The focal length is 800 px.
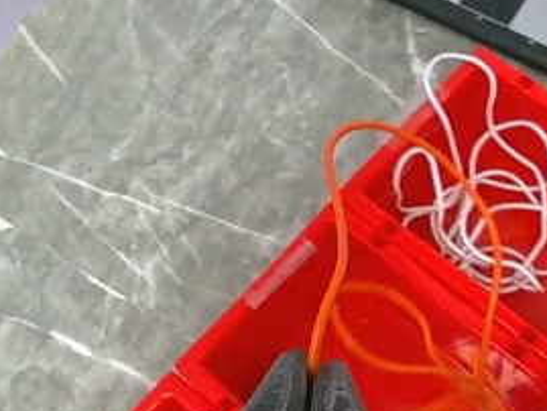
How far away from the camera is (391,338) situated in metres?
0.46

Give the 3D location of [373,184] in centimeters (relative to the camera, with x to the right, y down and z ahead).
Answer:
(5.4, -1.1, 42.5)

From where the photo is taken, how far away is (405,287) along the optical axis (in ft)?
1.33

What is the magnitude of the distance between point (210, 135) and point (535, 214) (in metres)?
0.22

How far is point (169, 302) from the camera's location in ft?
1.63

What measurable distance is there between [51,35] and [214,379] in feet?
1.04

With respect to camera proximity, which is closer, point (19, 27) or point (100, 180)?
point (100, 180)

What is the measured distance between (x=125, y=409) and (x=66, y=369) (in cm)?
4.7

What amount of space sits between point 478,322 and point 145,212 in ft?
0.79

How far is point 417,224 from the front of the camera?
47.9cm

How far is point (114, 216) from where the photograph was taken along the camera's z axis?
52.8 cm

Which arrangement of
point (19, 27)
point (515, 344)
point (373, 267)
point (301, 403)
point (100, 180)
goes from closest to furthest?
point (301, 403), point (515, 344), point (373, 267), point (100, 180), point (19, 27)

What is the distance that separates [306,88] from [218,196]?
9.4 cm

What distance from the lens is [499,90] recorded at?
1.435 ft

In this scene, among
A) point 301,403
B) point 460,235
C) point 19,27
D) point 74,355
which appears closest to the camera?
point 301,403

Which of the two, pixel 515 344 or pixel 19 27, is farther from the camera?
pixel 19 27

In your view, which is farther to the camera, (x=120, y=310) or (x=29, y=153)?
(x=29, y=153)

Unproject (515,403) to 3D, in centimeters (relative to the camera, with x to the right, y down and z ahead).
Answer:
(13.1, 10.7, 41.3)

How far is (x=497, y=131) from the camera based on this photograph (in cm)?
45.6

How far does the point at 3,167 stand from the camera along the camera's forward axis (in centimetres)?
55.8

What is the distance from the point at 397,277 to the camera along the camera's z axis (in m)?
0.41

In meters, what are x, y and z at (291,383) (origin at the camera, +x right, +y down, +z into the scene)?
(0.003, 0.028, 0.125)

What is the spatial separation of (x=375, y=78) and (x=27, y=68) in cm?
24.6
